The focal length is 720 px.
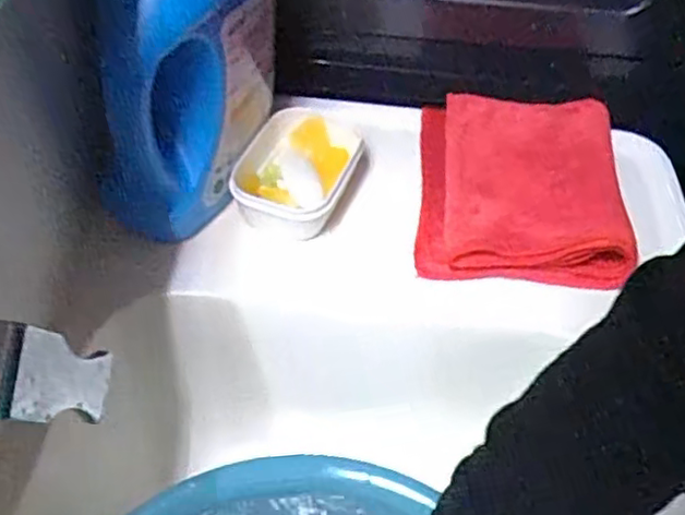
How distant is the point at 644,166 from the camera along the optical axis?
2.144 feet

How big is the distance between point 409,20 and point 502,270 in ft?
0.834

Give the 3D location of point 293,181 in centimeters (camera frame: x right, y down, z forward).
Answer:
(-4.0, -6.2, 59.1)

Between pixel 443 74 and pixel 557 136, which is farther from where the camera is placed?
pixel 443 74

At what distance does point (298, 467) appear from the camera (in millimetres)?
473

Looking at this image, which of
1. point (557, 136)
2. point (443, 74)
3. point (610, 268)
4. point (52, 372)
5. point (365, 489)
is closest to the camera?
point (52, 372)

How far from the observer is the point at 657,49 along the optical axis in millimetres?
673

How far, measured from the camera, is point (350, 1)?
0.634 metres

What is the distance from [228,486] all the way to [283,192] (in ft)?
0.758

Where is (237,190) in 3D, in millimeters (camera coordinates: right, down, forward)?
(-76, -48, 521)

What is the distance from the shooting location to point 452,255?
526mm

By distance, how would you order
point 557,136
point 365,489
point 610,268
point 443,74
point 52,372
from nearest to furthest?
point 52,372 → point 365,489 → point 610,268 → point 557,136 → point 443,74

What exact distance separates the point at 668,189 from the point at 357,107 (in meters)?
0.296

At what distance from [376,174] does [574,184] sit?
164mm

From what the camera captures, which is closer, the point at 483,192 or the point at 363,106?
the point at 483,192

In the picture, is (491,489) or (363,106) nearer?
(491,489)

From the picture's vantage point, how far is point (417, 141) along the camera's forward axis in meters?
0.640

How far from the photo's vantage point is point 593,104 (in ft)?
2.096

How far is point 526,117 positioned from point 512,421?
34.8 centimetres

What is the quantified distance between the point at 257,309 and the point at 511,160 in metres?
0.239

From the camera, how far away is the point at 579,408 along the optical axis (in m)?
0.343

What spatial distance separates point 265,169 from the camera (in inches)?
22.68

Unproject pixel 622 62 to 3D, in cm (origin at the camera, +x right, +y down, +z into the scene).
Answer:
(26.0, -18.1, 67.1)
